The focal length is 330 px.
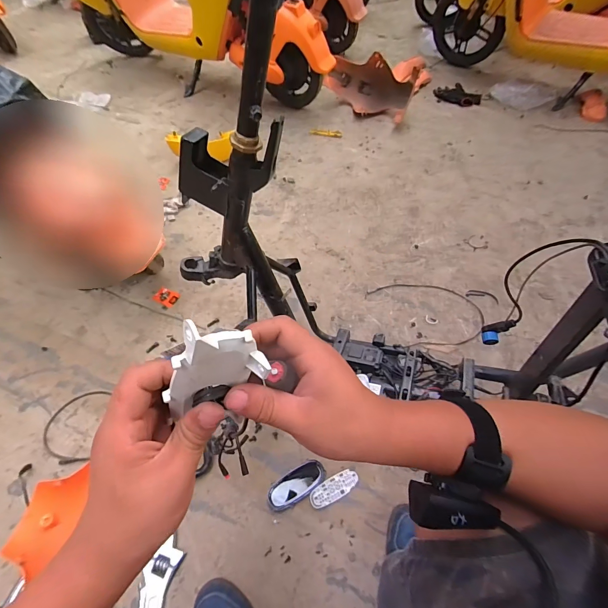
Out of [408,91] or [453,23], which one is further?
[453,23]

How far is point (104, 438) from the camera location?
0.666 feet

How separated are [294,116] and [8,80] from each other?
47.30 inches

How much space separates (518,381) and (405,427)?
571 mm

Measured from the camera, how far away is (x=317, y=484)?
69.5 centimetres

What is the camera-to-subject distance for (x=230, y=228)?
0.567 m

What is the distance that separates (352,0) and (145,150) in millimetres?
1376

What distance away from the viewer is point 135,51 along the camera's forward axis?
6.615ft

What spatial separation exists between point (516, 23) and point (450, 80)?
352 mm

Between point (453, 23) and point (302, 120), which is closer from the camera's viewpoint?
point (302, 120)

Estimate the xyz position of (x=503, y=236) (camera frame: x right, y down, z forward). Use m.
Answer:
(0.721, -0.246, 1.179)

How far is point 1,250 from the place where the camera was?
3.682ft

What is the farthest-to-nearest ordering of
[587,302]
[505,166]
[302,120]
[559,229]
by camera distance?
[302,120]
[505,166]
[559,229]
[587,302]

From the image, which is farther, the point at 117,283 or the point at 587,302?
the point at 117,283

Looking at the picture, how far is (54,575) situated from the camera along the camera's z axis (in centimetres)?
19.6

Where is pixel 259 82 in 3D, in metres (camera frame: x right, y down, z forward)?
(-0.054, -0.268, 0.393)

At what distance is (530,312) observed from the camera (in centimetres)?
99.8

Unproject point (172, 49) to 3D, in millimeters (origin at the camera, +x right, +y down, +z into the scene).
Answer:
(-707, -1371, 1756)

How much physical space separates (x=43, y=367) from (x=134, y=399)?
0.878 metres

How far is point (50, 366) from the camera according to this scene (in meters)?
0.855

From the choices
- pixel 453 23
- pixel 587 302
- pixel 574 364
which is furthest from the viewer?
pixel 453 23

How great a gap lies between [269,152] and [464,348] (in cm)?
75.0

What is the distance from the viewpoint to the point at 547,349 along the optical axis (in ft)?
1.810
